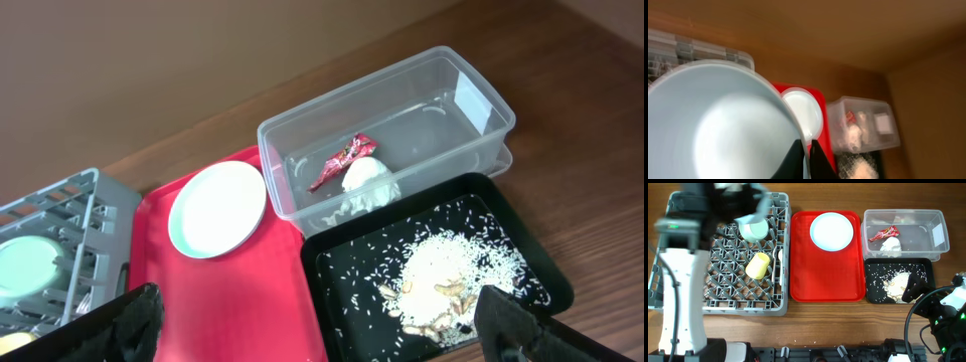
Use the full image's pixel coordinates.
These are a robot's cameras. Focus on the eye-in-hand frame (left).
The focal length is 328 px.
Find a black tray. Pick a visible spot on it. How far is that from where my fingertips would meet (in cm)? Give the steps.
Where the fingertips would meet: at (317, 300), depth ≈ 9.5 cm
Black tray: at (342, 291), depth ≈ 43.2 cm
Forward = object depth - fingertip depth = 43.2 - 9.5 = 33.7 cm
Right of the fingertips ≈ 3.1 cm
Down from the fingertips ≈ 11.4 cm
Straight-line distance = √(forward² + right² + down²) = √(33.7² + 3.1² + 11.4²) = 35.7 cm
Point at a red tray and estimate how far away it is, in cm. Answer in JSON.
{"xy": [222, 301], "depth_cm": 47.6}
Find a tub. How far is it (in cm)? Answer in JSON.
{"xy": [473, 101], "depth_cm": 45.9}
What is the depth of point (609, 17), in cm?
54.5
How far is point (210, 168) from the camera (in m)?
0.600
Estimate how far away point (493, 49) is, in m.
0.586
